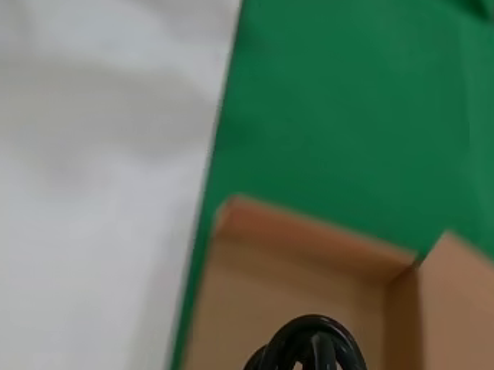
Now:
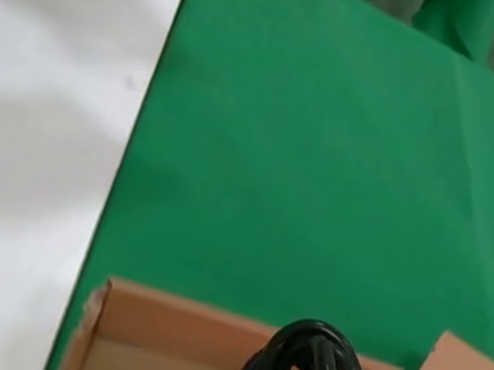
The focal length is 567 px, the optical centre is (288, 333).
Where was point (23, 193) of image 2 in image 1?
[160, 142]
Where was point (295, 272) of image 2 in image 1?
[339, 195]
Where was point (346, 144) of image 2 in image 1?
[373, 98]
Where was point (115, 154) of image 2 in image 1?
[213, 112]
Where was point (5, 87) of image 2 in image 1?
[136, 65]
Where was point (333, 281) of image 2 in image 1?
[366, 201]
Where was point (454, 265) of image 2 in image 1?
[454, 189]
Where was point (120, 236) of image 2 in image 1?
[222, 170]
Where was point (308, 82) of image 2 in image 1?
[343, 48]
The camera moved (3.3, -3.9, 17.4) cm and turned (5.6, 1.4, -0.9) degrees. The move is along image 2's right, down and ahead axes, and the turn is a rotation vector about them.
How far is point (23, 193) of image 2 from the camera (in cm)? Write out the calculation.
Match in image 1: (160, 142)
Lens distortion: small
Corrected for the turn = (160, 142) rotated by (-5.6, -1.4, 0.9) degrees = (152, 199)
Parallax in x = 152 − 23 = 129 px
Pixels from centre = 152 − 288 = -136 px
Depth = (focal length × move right − pixels from centre × move ahead) / parallax = (567 × 3.3 − (-136) × 17.4) / 129 = (1871.1 − (-2366.4)) / 129 = 4237.5 / 129 = 32.8 cm
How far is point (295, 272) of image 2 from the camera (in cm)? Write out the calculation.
Match in image 1: (339, 195)
Lens distortion: small
Corrected for the turn = (339, 195) rotated by (-5.6, -1.4, 0.9) degrees = (326, 253)
Parallax in x = 326 − 295 = 31 px
Pixels from centre = 326 − 288 = 38 px
Depth = (focal length × move right − pixels from centre × move ahead) / parallax = (567 × 3.3 − 38 × 17.4) / 31 = (1871.1 − 661.2) / 31 = 1209.9 / 31 = 39.0 cm
